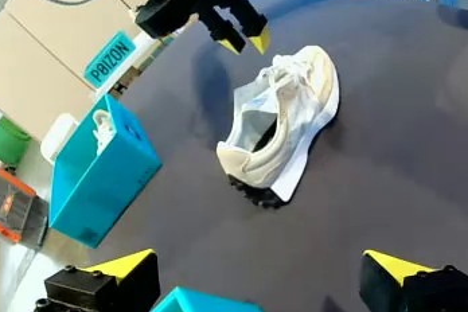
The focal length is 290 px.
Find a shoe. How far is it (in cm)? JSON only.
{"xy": [288, 104], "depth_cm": 38.0}
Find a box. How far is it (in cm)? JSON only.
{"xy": [94, 187], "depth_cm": 55.4}
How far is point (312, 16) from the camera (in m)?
0.656
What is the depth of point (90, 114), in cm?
79.5
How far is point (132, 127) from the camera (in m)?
0.702
